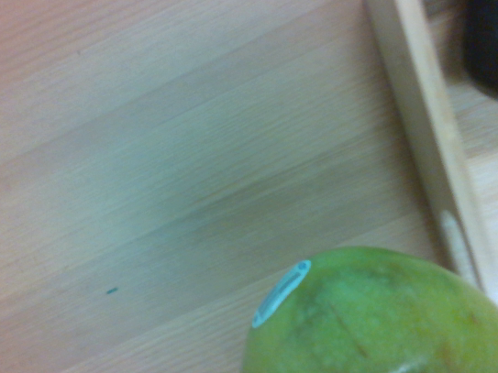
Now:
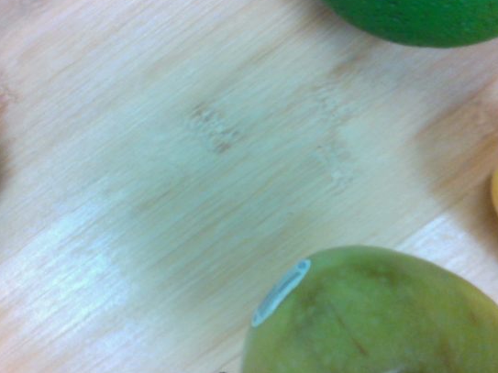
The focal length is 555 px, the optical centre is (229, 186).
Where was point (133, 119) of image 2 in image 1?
out of view
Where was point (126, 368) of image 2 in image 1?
out of view
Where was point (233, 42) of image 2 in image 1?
out of view
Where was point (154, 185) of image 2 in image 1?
out of view
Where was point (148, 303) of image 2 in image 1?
out of view
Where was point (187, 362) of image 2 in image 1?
out of view
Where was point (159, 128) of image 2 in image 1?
out of view
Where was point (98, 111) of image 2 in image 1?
out of view
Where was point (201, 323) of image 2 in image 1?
out of view
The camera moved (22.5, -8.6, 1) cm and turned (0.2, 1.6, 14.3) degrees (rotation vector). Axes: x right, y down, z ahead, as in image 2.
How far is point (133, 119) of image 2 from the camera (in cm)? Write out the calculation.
Same point in image 1: out of view, so can't triangulate
Depth: about 22.3 cm
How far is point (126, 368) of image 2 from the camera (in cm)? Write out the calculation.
Same point in image 1: out of view, so can't triangulate
Depth: about 23.1 cm
